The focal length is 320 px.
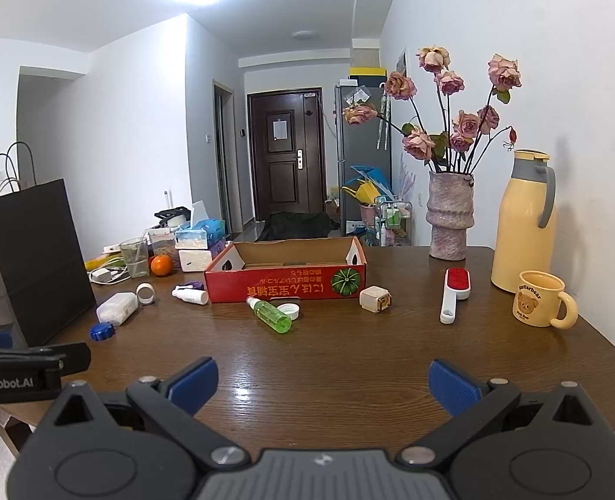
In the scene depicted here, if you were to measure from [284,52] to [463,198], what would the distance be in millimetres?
4616

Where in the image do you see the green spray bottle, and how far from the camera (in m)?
[272, 316], 0.547 m

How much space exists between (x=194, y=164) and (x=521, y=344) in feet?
10.753

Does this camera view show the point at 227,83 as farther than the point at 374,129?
Yes

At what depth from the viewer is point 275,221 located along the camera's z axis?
2260 millimetres

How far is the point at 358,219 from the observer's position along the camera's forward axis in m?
3.469

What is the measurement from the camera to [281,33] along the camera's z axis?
139.18 inches

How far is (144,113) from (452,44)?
9.473 ft

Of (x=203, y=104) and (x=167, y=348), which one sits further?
(x=203, y=104)

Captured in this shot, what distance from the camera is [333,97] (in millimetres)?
4725

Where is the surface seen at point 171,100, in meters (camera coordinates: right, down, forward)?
(-1.360, -1.512, 2.794)

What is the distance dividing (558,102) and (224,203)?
13.211 feet

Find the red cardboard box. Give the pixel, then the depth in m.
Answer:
(285, 290), 0.649 m

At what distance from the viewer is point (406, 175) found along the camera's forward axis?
258.2cm

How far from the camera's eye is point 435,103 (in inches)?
64.29

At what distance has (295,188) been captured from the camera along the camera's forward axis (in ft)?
17.136

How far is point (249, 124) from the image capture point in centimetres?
497.1

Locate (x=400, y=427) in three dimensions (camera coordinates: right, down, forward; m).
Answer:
(0.103, 0.196, 0.311)

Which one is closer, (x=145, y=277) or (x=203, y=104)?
(x=145, y=277)
